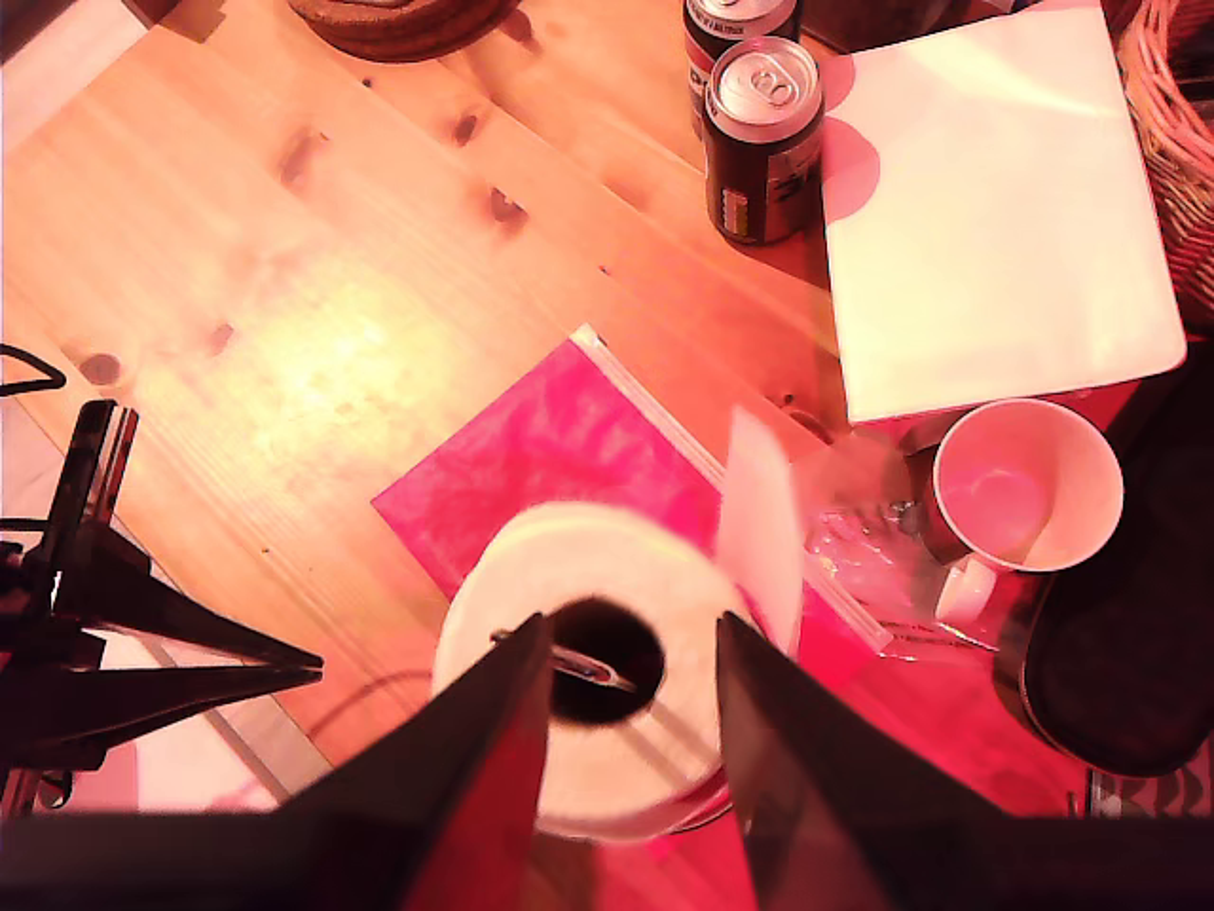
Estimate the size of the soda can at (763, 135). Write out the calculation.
Actual span: about 11.3 cm
Opposite edges: (763, 38), (763, 241)
Apparent span = 241 - 38 = 203 px
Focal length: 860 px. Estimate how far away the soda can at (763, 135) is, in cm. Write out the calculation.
Depth = focal length * actual span / apparent span = 860 * 11.3 / 203 = 47.9 cm
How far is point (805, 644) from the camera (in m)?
0.465
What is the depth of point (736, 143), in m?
0.449
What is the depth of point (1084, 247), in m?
0.414
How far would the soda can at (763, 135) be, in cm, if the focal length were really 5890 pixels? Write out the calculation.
Depth = focal length * actual span / apparent span = 5890 * 11.3 / 203 = 327.9 cm
